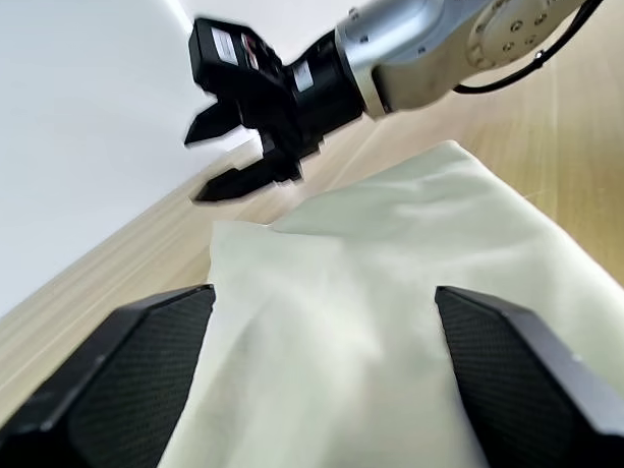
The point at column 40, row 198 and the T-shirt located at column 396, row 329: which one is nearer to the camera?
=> The T-shirt located at column 396, row 329.
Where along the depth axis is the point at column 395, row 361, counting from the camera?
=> I'd estimate 0.111 m.
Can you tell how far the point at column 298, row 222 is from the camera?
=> Close to 0.270 m.
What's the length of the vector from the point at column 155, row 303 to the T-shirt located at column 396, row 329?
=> Roughly 0.089 m in a straight line.
